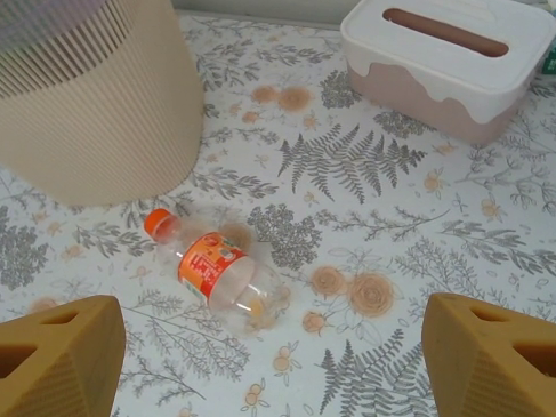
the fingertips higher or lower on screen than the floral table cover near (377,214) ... lower
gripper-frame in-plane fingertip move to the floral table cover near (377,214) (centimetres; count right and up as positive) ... (10.5, -18.0)
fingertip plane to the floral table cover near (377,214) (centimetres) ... 30.5
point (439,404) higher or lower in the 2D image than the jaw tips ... lower
